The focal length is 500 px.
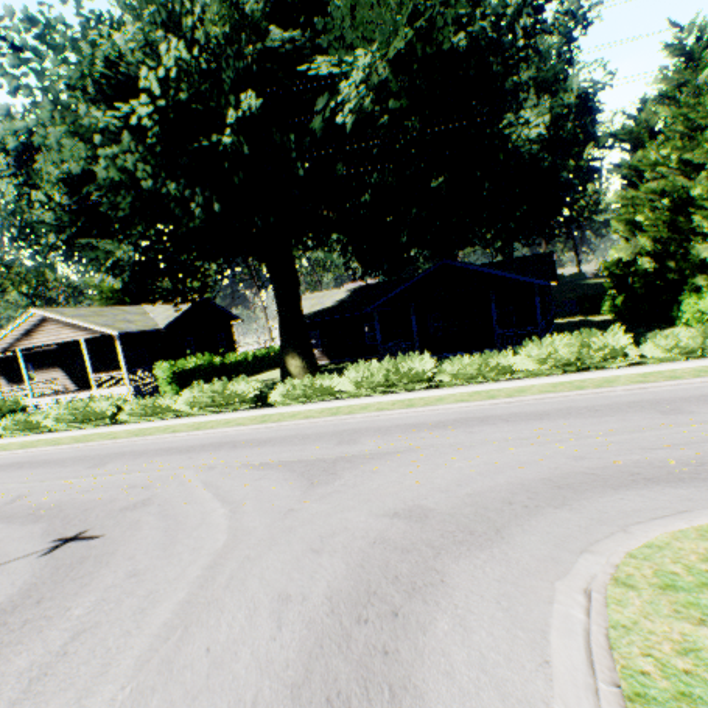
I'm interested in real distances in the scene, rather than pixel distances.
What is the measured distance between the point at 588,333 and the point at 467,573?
14906 millimetres

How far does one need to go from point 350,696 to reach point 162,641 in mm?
2508

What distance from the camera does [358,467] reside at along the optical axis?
10851 mm

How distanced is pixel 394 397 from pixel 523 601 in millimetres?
13719

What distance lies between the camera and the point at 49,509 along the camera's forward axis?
11380 millimetres

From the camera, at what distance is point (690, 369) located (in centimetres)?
1534

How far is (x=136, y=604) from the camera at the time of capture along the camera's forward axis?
635 cm

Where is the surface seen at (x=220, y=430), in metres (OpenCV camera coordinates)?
(-4.74, 2.83, 17.72)

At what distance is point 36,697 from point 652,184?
4651 cm

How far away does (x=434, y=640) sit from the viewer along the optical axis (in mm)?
4661

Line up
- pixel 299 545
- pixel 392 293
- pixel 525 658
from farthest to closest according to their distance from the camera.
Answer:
pixel 392 293 > pixel 299 545 > pixel 525 658

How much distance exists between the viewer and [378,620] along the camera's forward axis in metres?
5.14

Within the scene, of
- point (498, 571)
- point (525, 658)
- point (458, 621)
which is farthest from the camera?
point (498, 571)

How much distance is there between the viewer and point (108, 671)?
504 centimetres

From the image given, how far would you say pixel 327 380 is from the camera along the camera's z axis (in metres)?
20.6

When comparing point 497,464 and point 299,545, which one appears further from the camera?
point 497,464

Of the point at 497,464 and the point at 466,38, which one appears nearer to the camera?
the point at 497,464

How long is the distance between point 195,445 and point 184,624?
1084cm

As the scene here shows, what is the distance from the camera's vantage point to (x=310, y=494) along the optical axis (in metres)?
9.60

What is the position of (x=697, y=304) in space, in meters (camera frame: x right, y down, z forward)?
(17.58, -2.39, 25.15)

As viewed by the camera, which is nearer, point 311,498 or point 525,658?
point 525,658

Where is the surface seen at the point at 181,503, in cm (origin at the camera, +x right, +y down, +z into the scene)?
(-360, 319, 1028)

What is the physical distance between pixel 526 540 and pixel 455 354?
24.9m
